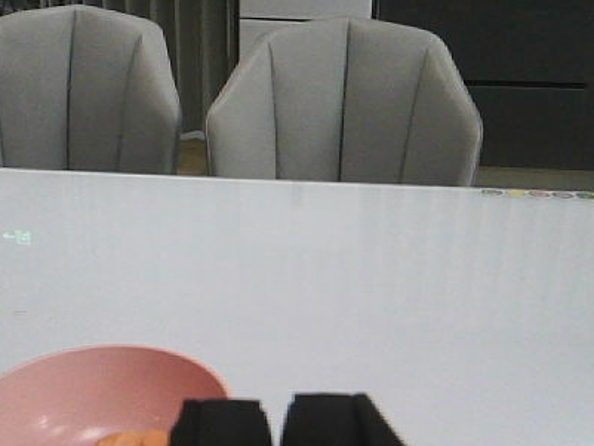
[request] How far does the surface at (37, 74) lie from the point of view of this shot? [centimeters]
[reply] About 139.9 cm
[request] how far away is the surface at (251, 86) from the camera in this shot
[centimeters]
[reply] About 131.3 cm
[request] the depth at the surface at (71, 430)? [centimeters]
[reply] About 40.4 cm
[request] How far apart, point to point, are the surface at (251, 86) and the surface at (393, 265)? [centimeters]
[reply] About 70.6 cm
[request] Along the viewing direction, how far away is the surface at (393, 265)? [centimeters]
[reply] About 69.0 cm
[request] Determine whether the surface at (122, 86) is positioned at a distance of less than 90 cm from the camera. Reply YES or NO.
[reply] NO
